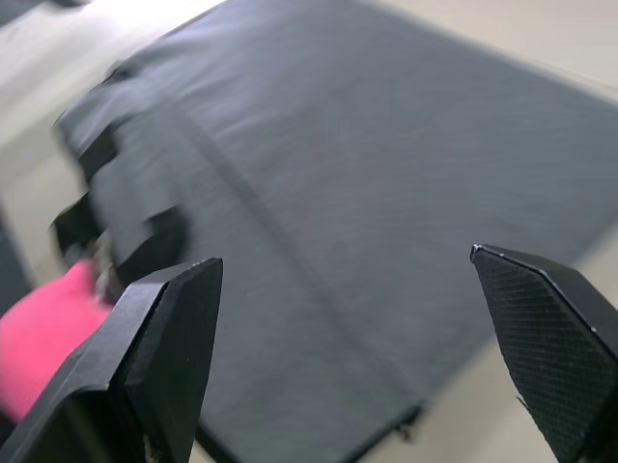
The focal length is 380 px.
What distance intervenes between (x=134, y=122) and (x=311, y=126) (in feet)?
0.493

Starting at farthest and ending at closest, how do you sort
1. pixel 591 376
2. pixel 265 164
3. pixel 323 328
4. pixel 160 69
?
1. pixel 160 69
2. pixel 265 164
3. pixel 323 328
4. pixel 591 376

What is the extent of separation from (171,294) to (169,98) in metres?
0.301

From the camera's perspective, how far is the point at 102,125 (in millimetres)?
321

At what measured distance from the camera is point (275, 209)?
0.242 meters

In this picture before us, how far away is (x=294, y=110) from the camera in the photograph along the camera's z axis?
283mm

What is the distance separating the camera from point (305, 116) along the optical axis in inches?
10.97

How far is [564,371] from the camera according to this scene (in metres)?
0.066

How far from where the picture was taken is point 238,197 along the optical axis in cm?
25.4

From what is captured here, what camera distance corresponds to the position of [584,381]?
6.2 centimetres

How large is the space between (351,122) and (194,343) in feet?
0.728

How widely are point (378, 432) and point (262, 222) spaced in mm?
133

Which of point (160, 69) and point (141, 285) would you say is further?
point (160, 69)

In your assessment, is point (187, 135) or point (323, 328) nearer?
point (323, 328)

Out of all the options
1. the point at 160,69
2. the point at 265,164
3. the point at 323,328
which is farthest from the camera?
the point at 160,69

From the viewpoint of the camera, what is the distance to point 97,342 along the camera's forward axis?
0.061 meters

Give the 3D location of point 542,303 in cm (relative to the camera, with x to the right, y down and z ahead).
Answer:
(4.5, 1.4, 7.2)

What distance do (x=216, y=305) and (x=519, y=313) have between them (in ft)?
0.237

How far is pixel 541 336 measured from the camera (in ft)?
0.240

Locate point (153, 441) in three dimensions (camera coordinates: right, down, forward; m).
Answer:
(-0.025, 0.034, 0.061)

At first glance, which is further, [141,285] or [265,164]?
[265,164]

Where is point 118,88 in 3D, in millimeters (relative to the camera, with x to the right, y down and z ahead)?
(-177, -134, 353)

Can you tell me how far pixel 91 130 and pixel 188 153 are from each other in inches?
4.61
